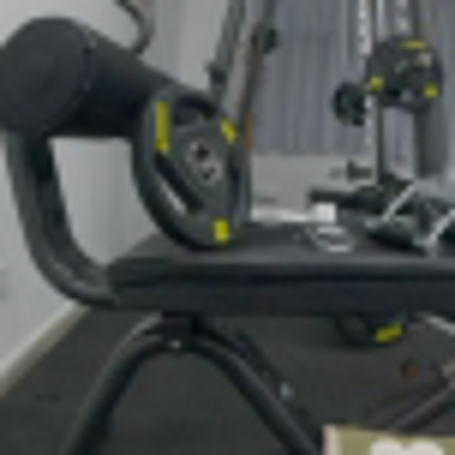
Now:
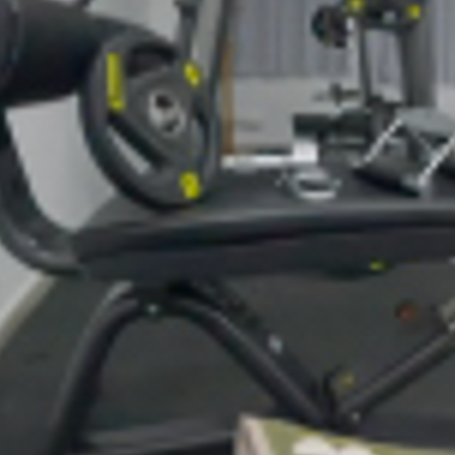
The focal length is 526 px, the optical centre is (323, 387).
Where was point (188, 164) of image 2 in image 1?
[220, 211]
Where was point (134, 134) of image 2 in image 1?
[175, 177]
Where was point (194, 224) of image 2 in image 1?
[224, 263]
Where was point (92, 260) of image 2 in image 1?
[126, 290]
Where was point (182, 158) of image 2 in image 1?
[216, 205]
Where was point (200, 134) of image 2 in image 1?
[231, 187]
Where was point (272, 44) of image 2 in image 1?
[292, 121]
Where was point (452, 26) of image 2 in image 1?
out of view
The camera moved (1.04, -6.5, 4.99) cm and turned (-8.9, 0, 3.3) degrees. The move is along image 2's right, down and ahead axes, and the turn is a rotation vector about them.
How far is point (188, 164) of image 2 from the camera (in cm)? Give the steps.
Match in image 1: (220, 211)
Lens distortion: too large to triangulate
Depth ~ 64.0 cm
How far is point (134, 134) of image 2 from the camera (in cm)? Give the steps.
Match in image 1: (175, 177)
Lens distortion: too large to triangulate
Depth ~ 55.7 cm
